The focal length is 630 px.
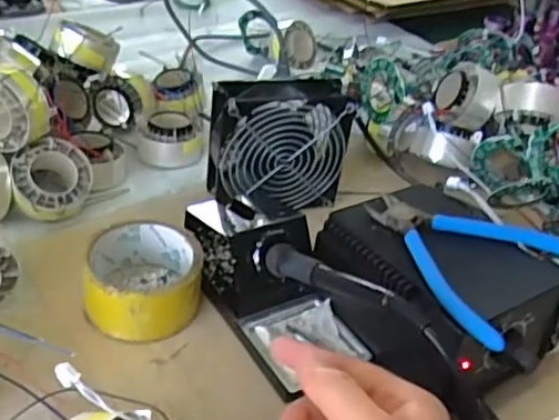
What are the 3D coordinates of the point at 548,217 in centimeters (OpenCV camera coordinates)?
(26.2, 0.7, 62.6)

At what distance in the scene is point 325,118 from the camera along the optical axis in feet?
1.840

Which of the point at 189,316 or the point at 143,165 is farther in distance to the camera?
the point at 143,165

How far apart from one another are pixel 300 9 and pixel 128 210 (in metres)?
0.584

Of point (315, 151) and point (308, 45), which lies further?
point (308, 45)

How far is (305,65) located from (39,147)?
417mm

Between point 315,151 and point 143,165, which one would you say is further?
point 143,165

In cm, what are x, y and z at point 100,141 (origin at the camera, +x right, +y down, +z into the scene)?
(-16.8, -6.4, 59.0)

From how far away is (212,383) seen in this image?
429mm

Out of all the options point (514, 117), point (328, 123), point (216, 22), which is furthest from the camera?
point (216, 22)

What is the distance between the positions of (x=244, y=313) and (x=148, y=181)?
0.227 meters

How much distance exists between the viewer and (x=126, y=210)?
1.881 ft

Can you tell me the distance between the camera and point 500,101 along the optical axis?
630 mm

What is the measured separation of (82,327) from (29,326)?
37 millimetres

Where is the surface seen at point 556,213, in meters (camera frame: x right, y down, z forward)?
(0.267, 0.004, 0.620)

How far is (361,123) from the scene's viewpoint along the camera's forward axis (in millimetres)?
672

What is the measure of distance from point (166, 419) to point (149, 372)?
0.044m

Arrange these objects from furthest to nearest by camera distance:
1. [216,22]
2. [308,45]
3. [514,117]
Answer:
1. [216,22]
2. [308,45]
3. [514,117]

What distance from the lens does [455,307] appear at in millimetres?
374

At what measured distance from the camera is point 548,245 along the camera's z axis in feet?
1.458

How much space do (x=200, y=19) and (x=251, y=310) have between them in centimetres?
65.4

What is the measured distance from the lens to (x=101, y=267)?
0.492 m

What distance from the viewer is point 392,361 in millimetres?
439
